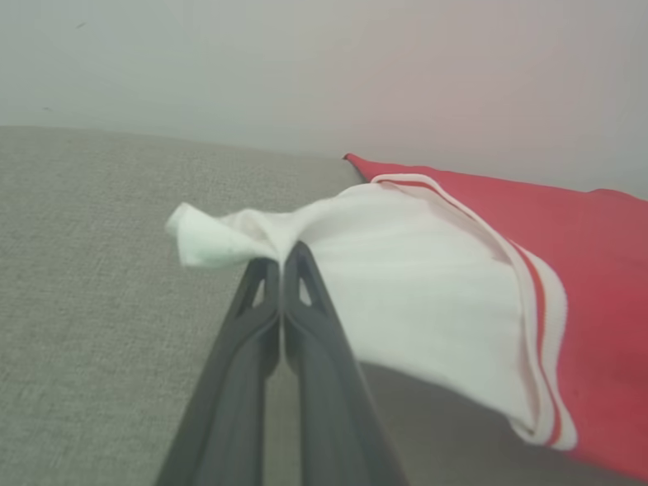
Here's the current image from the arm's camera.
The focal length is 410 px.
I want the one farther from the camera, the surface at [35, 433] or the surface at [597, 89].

the surface at [597, 89]

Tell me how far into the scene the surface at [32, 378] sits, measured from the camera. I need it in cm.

16.4 cm

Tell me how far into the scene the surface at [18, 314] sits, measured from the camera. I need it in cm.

18.5 cm

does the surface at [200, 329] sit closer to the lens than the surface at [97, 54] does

yep

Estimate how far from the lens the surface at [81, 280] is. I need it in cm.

20.7 cm

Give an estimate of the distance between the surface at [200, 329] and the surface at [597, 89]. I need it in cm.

54.7 cm

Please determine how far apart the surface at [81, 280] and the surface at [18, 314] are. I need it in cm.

3.3 cm

